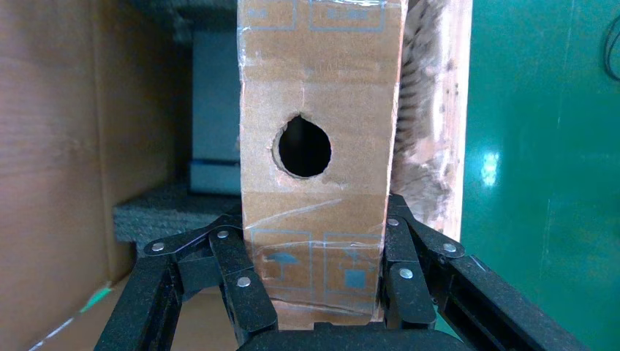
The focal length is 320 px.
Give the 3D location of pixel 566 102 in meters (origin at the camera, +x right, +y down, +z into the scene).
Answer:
(0.287, -0.087, 0.355)

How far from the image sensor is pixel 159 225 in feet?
1.078

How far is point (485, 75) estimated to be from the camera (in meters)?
0.350

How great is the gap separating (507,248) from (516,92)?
0.621ft

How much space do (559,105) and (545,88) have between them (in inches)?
1.02

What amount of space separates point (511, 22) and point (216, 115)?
1.129ft

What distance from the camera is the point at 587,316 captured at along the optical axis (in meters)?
0.414

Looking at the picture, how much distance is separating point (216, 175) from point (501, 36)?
35.7 cm

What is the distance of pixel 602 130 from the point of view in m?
0.361

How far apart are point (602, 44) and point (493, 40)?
0.118m

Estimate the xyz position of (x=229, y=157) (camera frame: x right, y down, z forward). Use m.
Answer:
(-0.102, -0.027, 0.394)

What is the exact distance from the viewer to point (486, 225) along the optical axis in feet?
1.275

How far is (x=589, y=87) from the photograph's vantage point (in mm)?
352

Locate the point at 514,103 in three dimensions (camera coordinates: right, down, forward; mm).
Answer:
(228, -85, 357)

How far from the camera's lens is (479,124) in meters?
0.362

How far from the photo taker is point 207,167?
1.268 ft

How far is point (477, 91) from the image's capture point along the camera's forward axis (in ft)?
1.160

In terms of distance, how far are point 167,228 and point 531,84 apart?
16.75 inches
